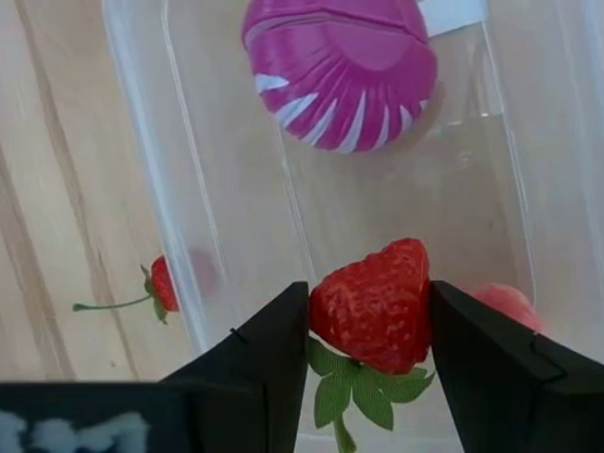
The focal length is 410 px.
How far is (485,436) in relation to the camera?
0.071m

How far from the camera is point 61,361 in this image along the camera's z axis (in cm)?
23.6

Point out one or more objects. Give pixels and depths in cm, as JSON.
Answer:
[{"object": "strawberry", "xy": [373, 306], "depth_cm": 9.1}, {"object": "magenta ball", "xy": [337, 72], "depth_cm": 10.2}]

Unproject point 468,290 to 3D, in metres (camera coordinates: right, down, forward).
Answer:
(0.060, 0.023, 0.142)

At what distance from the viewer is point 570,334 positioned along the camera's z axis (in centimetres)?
13.0

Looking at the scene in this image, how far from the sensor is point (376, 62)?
0.103 meters

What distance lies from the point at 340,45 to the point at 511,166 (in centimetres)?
7.1

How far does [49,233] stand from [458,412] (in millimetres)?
222

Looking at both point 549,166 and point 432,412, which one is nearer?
point 549,166

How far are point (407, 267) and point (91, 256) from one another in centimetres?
17.6

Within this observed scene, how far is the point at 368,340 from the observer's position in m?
0.091

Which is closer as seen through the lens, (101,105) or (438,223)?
(438,223)

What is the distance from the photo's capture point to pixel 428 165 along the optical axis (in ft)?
0.462

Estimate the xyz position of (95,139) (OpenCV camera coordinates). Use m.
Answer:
(-0.099, -0.042, 0.201)

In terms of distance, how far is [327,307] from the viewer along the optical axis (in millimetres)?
94

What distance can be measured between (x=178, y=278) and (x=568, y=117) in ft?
0.531

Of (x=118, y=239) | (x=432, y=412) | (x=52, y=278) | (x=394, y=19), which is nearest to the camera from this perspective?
(x=394, y=19)

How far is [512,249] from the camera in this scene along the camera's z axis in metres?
0.134
